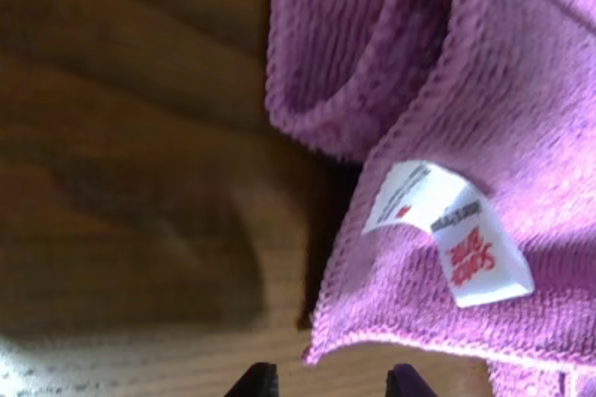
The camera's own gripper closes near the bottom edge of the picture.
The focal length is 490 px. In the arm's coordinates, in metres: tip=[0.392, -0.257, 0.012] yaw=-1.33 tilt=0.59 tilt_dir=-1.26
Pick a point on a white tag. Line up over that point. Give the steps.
White tag: at (429, 199)
Spot straight below the gripper: (272, 331)
Error right in the picture ≈ 0.025 m
Error up in the picture ≈ 0.033 m
Picture right, in the arm's axes = (cos(yaw), sin(yaw)) = (cos(-1.33), sin(-1.33)) = (0.238, -0.971)
Picture up, in the arm's axes = (-sin(yaw), cos(yaw)) = (0.971, 0.238)
Move = error right × picture right + error up × picture up = 0.025 × (0.238, -0.971) + 0.033 × (0.971, 0.238) = (0.038, -0.016) m
New position = tip + move = (0.392, -0.257) + (0.038, -0.016) = (0.430, -0.273) m
Length of the move = √(0.038² + (-0.016)²) = 0.041 m
Lined up to begin with (within 0.02 m)? 0.041 ≥ 0.02, so no
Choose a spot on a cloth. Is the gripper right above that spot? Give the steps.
Cloth: at (458, 54)
Spot straight below the gripper: (272, 331)
Error right in the picture ≈ 0.016 m
Error up in the picture ≈ 0.062 m
Picture right, in the arm's axes = (cos(yaw), sin(yaw)) = (cos(-1.33), sin(-1.33)) = (0.238, -0.971)
Picture up, in the arm's axes = (-sin(yaw), cos(yaw)) = (0.971, 0.238)
Move = error right × picture right + error up × picture up = 0.016 × (0.238, -0.971) + 0.062 × (0.971, 0.238) = (0.064, -0.001) m
New position = tip + move = (0.392, -0.257) + (0.064, -0.001) = (0.456, -0.258) m
Length of the move = √(0.064² + (-0.001)²) = 0.064 m
Lined up (within 0.02 m)? 0.064 ≥ 0.02, so no
